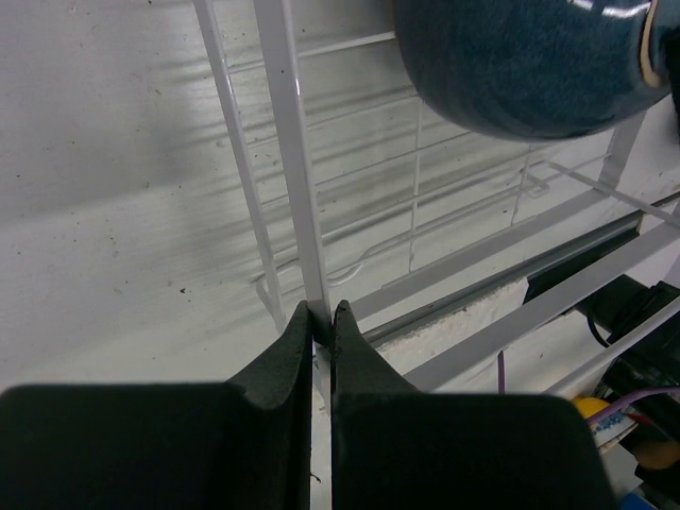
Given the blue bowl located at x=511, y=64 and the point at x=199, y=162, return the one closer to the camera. the blue bowl located at x=511, y=64
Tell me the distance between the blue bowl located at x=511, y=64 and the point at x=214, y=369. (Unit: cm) 22.8 centimetres
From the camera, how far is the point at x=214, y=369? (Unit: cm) 25.9 centimetres
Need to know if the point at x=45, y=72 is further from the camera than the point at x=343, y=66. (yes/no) no
